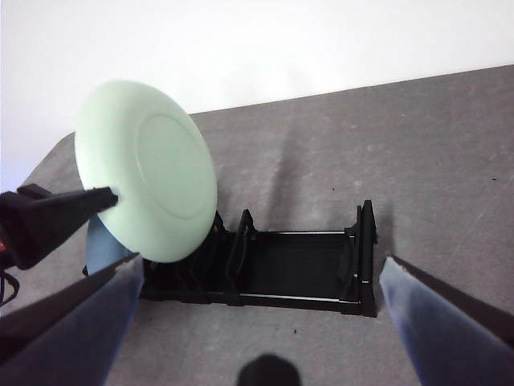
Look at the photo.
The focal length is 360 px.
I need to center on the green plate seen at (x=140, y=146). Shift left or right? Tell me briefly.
In this image, the green plate seen at (x=140, y=146) sits on the gripper's left.
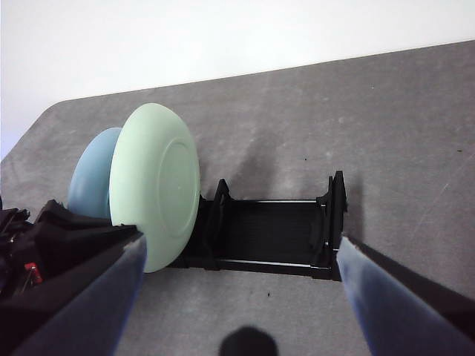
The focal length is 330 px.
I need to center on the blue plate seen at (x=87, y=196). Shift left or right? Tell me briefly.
In this image, the blue plate seen at (x=87, y=196) sits on the gripper's left.
